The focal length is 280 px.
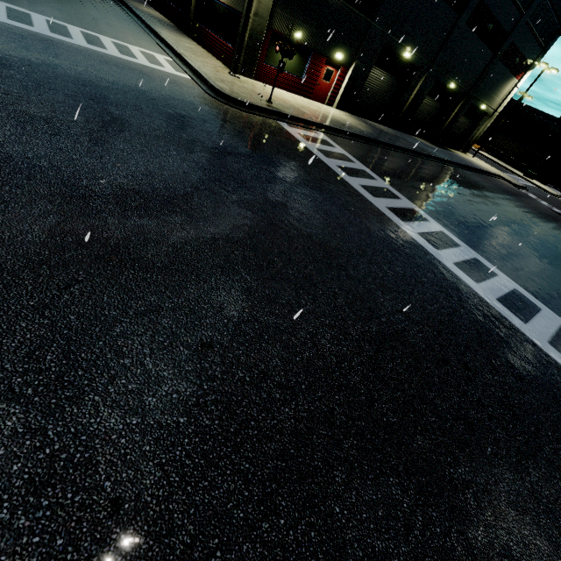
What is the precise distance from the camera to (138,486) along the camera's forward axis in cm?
223

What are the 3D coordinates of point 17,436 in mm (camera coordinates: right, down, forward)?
(-2031, 1210, 2170)

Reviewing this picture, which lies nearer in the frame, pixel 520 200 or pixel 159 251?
pixel 159 251

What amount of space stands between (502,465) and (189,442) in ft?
13.2

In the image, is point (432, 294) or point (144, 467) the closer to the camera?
point (144, 467)

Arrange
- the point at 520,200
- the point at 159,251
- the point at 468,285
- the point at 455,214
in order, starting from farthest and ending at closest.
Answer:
the point at 520,200 > the point at 455,214 > the point at 468,285 > the point at 159,251

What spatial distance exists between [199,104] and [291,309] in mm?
9235

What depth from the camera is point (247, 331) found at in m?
3.69

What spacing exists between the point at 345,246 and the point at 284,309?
2866mm

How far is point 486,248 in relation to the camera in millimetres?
10383

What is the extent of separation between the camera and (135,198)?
480cm

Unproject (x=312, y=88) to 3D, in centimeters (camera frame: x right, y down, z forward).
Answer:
(212, -1276, 1861)

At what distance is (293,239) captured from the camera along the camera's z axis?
576 cm

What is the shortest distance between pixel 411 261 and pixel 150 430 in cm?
671

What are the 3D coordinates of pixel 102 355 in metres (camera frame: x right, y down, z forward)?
(-1.78, 0.75, 2.82)

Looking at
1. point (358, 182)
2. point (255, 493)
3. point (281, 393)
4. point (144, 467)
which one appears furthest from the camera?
point (358, 182)

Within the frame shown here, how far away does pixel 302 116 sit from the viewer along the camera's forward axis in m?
14.0

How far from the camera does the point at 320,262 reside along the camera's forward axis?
218 inches

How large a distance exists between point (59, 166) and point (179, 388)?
4397 millimetres

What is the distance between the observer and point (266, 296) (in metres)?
4.28

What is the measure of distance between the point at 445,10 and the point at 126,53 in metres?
21.8

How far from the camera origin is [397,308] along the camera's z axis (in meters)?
5.37

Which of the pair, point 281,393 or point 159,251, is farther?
point 159,251
